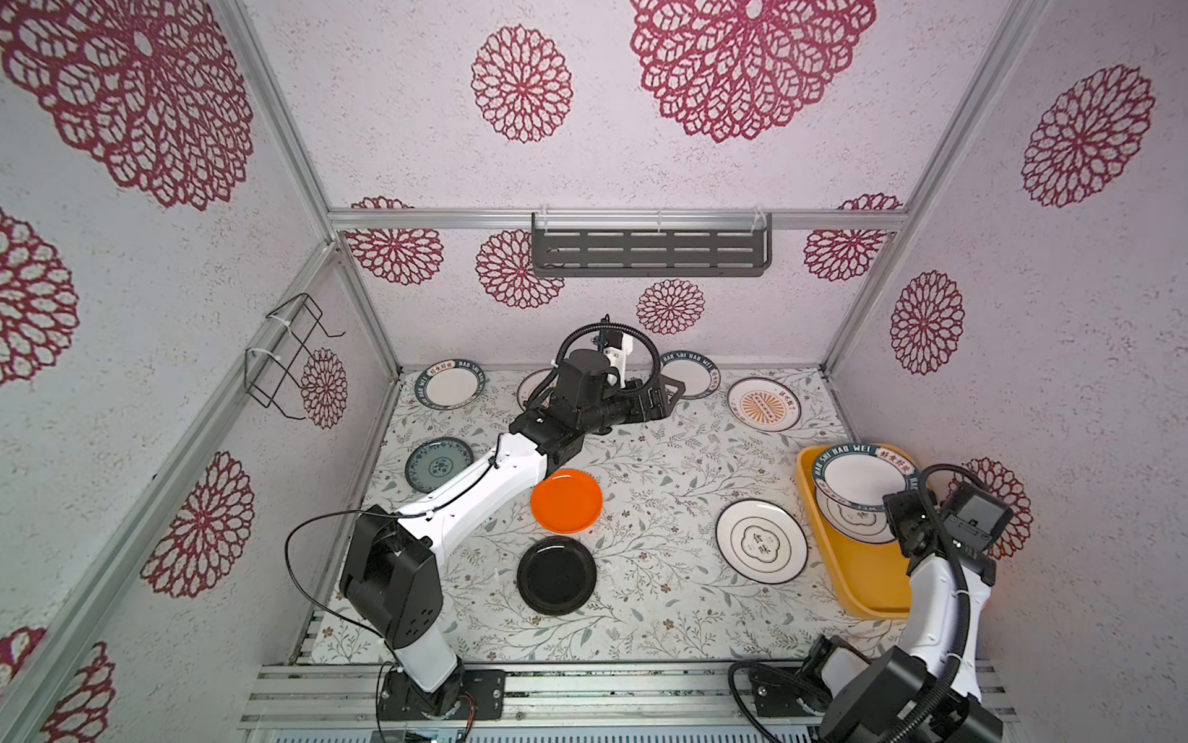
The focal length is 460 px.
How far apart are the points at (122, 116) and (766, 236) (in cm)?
99.6
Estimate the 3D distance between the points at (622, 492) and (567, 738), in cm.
45.3
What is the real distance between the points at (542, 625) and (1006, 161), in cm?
111.2
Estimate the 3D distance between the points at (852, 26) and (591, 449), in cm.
88.4
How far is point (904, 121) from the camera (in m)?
0.834
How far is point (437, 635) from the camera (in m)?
0.583
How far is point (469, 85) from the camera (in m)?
0.789
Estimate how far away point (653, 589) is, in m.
0.872
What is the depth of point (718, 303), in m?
1.148
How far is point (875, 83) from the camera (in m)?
0.790
